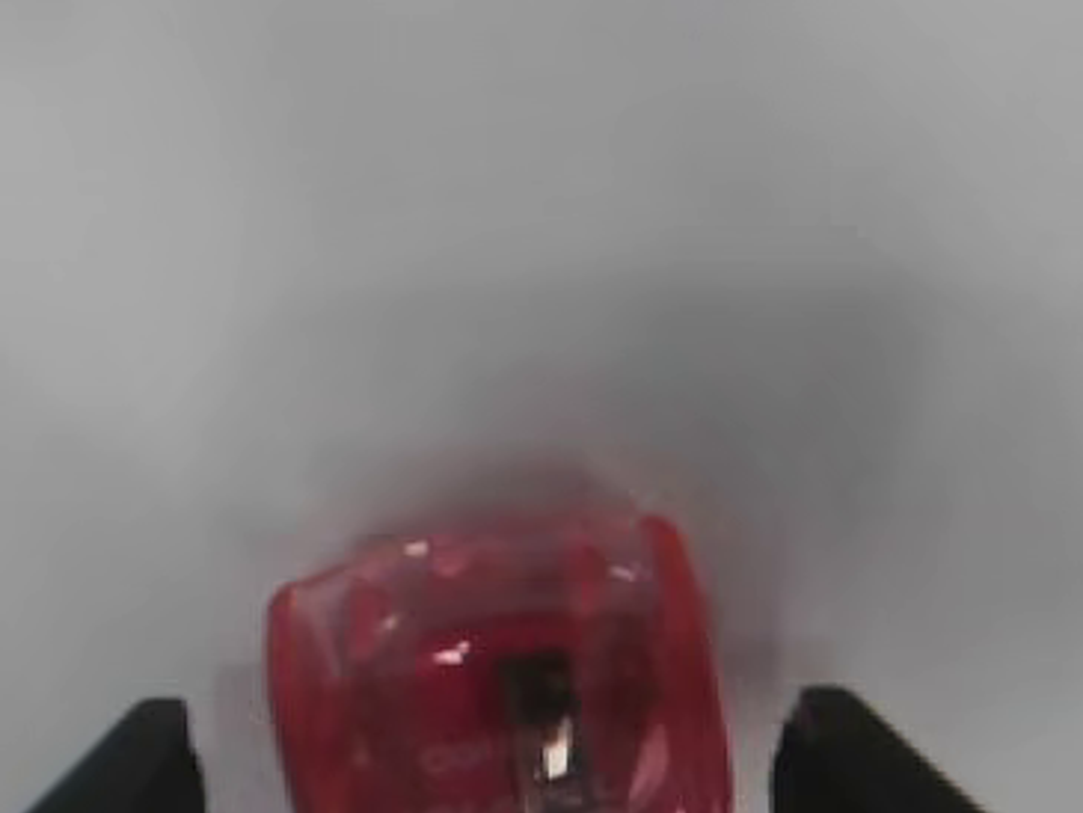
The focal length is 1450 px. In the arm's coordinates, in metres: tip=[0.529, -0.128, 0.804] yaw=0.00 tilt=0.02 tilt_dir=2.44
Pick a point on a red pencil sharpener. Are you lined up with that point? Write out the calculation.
Red pencil sharpener: pixel (499, 755)
Going straight down, the gripper lands at: (479, 737)
Offset right in the image ≈ 0.002 m
Offset up in the image ≈ 0.000 m
Image right, in the arm's axes = (cos(yaw), sin(yaw)) = (cos(0.00), sin(0.00)) = (1.000, 0.000)
Image up, in the arm's axes = (-sin(yaw), cos(yaw)) = (0.000, 1.000)
Move = offset right × image right + offset up × image up = 0.002 × (1.000, 0.000) + 0.000 × (0.000, 1.000) = (0.002, 0.000) m
Target = tip + move = (0.529, -0.128) + (0.002, 0.000) = (0.531, -0.128) m
Length of the move = √(0.002² + 0.000²) = 0.002 m
Lined up (within 0.02 m)? 0.002 < 0.02, so yes
